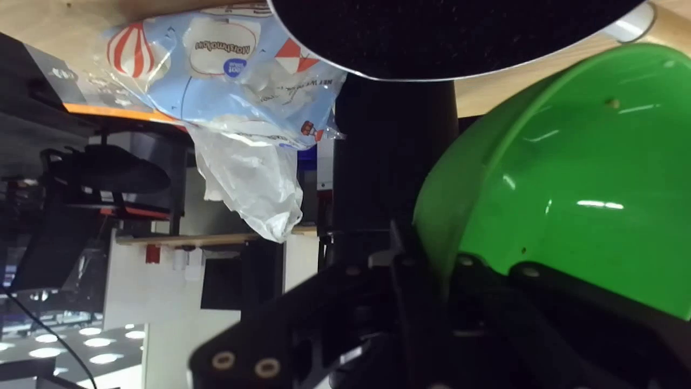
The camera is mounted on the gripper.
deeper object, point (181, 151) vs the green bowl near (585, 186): Point (181, 151).
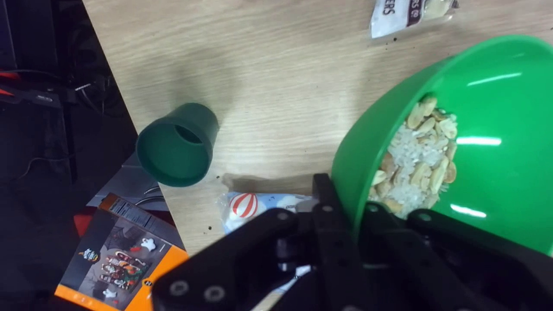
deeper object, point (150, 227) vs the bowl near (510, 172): Point (150, 227).
